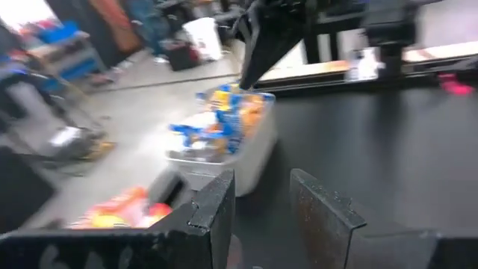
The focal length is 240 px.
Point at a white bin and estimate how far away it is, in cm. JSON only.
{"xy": [198, 172], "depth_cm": 36.8}
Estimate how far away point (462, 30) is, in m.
2.20
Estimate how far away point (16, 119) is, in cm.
314.2
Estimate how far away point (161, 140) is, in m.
2.42
